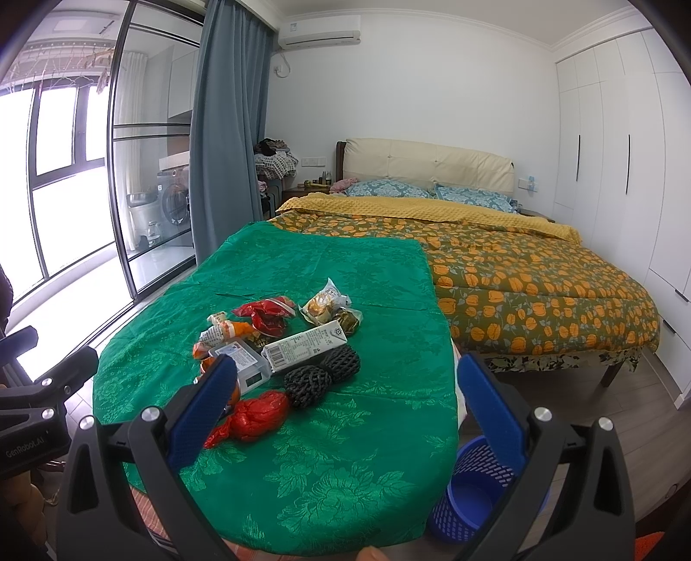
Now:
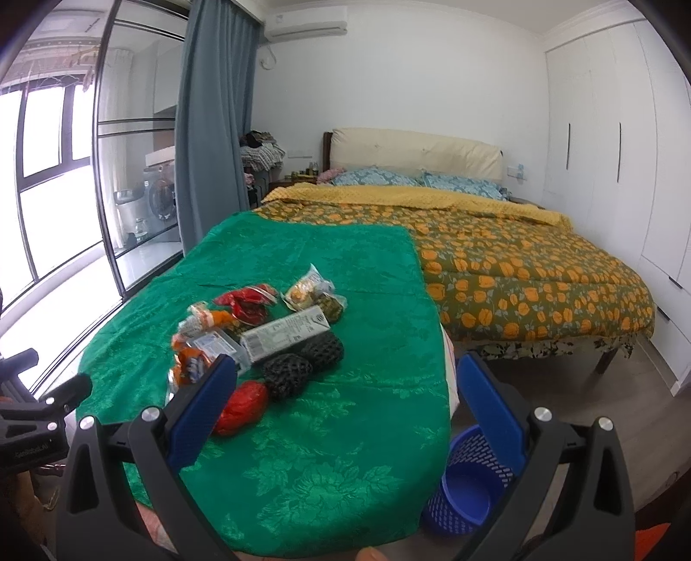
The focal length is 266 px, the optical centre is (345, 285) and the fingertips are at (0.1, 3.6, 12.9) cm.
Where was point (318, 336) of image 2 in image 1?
[337, 349]
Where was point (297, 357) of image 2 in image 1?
[317, 369]
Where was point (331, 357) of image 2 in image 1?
[349, 370]
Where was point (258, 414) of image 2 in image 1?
[279, 422]
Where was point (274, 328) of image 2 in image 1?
[295, 341]
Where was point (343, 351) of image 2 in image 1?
[360, 363]
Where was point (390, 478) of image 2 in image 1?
[402, 482]
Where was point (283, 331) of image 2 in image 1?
[304, 344]
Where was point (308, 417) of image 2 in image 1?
[327, 425]
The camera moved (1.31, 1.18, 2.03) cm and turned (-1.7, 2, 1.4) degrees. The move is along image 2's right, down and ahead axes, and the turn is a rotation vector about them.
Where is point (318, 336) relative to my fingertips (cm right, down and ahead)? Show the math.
Same point in image 1: (337, 349)
Lens distortion: small
With the camera's turn undone = (337, 349) rotated by (1.7, -2, -1.4) degrees = (329, 341)
Parallax in x = 329 − 318 = 11 px
Pixels from centre = 329 − 345 = -16 px
Depth = (focal length × move right − pixels from centre × move ahead) ÷ parallax = (266 × 1.31 − (-16) × 2.03) ÷ 11 = (348.46 − (-32.48)) ÷ 11 = 380.94 ÷ 11 = 34.6 cm
Right of the camera ≈ -3.5 cm
Down from the camera ≈ 6.8 cm
Offset = (right, down, depth) − fingertips = (-3.5, 6.8, 34.6) − (0.1, 3.6, 12.9) = (-3.6, 3.2, 21.7) cm
Would the fingertips close on that exact spot? no
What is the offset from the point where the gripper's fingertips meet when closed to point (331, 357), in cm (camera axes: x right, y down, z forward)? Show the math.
Same point in image 1: (349, 370)
Lens distortion: small
With the camera's turn undone = (349, 370) rotated by (1.7, -2, -1.4) degrees = (342, 361)
Parallax in x = 342 − 331 = 11 px
Pixels from centre = 342 − 345 = -3 px
Depth = (focal length × move right − pixels from centre × move ahead) ÷ parallax = (266 × 1.31 − (-3) × 2.03) ÷ 11 = (348.46 − (-6.09)) ÷ 11 = 354.55 ÷ 11 = 32.2 cm
Right of the camera ≈ -1.7 cm
Down from the camera ≈ 9.1 cm
Offset = (right, down, depth) − fingertips = (-1.7, 9.1, 32.2) − (0.1, 3.6, 12.9) = (-1.8, 5.5, 19.3) cm
Would the fingertips close on that exact spot? no
